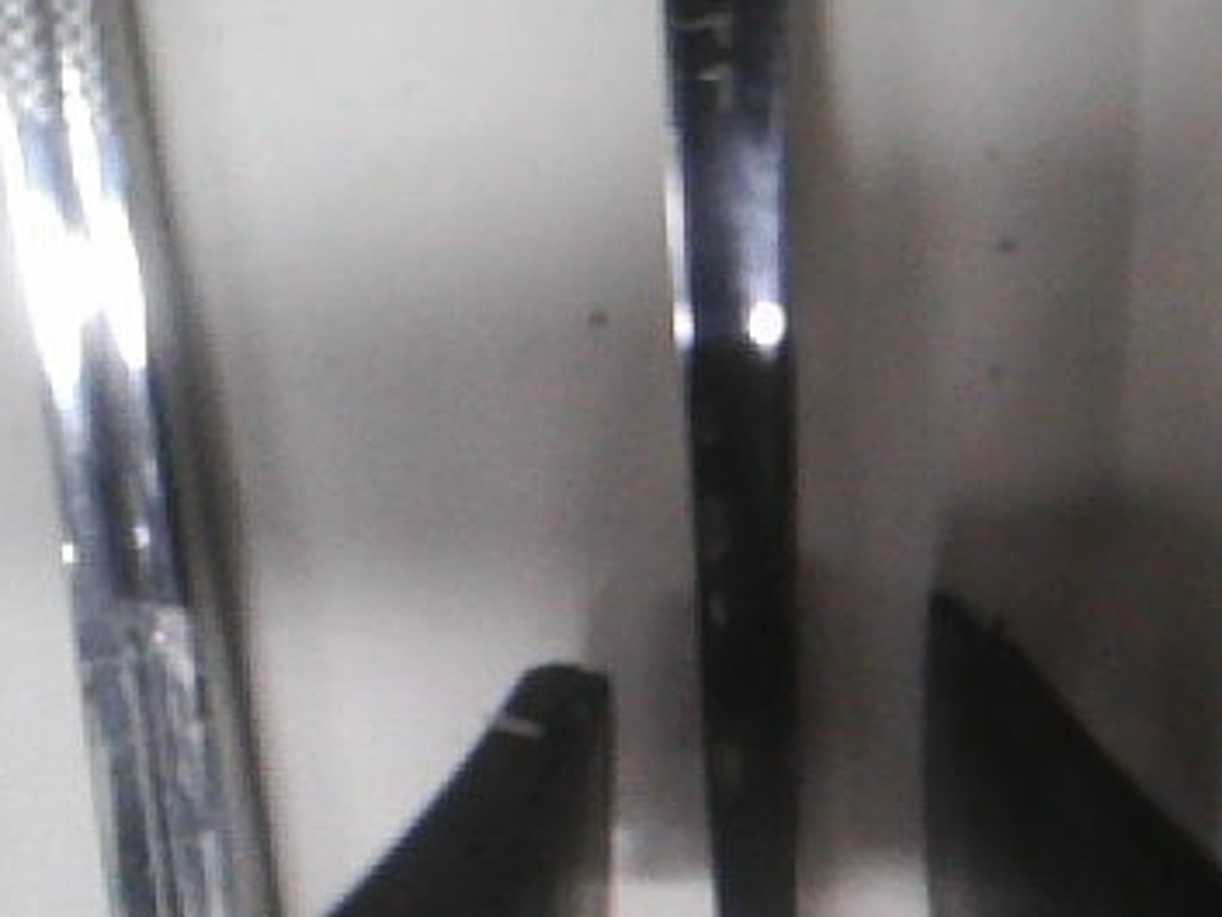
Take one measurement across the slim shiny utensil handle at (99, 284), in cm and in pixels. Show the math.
True size ≈ 1.1 cm
Edge pixels: (29, 295), (173, 273)
Apparent size = √((173 − 29)² + (295 − 273)²) = 146 px
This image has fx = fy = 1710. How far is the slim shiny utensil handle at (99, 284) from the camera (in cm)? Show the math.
Depth = focal length × true size / apparent size = 1710 × 1.1 / 146 = 12.9 cm
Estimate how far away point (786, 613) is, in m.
0.12
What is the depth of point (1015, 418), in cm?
11.8
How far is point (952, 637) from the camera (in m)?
0.11
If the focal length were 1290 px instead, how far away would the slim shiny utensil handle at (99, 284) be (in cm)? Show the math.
Depth = focal length × true size / apparent size = 1290 × 1.1 / 146 = 9.7 cm
